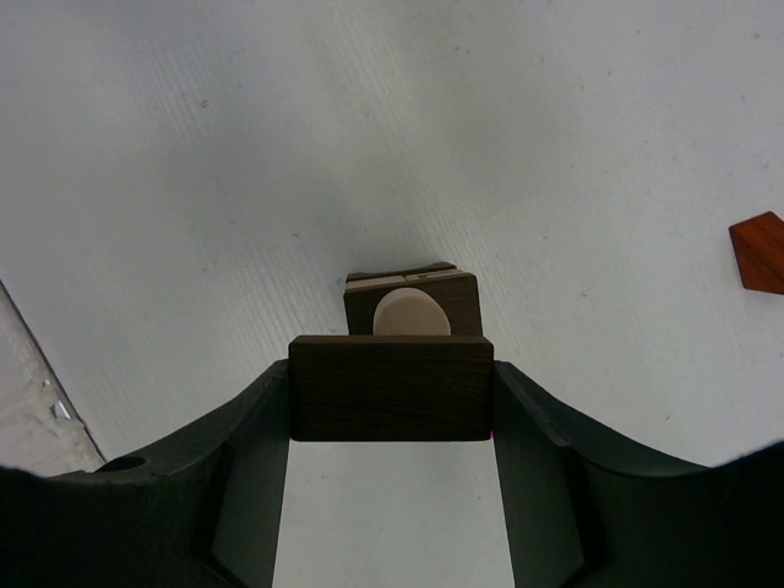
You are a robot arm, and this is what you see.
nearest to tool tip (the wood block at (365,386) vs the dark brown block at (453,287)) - The wood block
